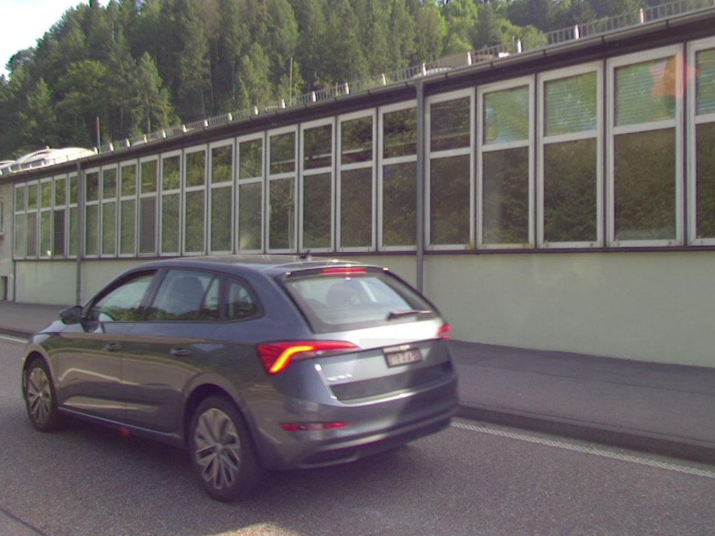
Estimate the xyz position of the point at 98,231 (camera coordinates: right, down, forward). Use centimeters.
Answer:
(-683, -95, 1819)

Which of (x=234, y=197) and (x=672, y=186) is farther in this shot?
(x=234, y=197)

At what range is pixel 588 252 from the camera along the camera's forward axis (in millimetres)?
8790

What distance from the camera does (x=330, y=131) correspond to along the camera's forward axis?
14.6 m

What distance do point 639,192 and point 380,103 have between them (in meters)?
4.69

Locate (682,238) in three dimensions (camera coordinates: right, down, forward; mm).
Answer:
(3878, -342, 7920)

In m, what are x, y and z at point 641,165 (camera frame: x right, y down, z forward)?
(3.57, -1.25, 8.34)

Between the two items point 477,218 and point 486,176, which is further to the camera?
point 477,218

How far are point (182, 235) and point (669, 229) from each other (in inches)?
409

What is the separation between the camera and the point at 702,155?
307 inches

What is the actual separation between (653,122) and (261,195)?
7680 millimetres

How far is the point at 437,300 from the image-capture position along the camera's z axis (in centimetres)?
316

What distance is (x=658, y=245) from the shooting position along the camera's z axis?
26.6ft

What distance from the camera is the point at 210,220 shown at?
14736mm

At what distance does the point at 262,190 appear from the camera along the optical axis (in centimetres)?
1450

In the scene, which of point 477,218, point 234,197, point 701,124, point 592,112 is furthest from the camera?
point 234,197

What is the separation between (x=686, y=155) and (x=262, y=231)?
8044 mm

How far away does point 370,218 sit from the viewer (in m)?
11.4

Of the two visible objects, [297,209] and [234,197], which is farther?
[234,197]

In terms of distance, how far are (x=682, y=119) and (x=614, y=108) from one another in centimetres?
88

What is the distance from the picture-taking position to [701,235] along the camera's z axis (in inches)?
306

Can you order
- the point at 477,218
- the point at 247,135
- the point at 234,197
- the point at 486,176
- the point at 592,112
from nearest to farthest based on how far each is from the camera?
the point at 592,112, the point at 486,176, the point at 477,218, the point at 247,135, the point at 234,197

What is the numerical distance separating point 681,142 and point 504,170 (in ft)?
9.34
